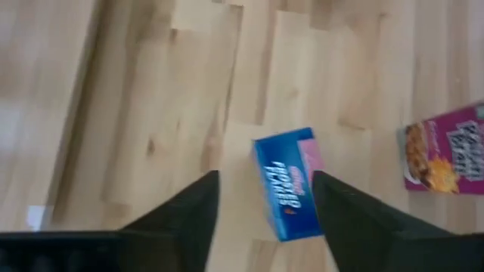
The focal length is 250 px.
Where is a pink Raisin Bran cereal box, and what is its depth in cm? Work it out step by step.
Position in the image: (441, 143)
Edges: (440, 115), (440, 191)
Span in pixels = 191 - 115 = 76 px
Physical span ~ 7.2 cm
Distance = focal length * physical span / span in pixels = 250 * 7.2 / 76 = 23.7 cm
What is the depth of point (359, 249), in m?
0.069
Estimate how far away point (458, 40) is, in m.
0.311
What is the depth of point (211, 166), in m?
0.282
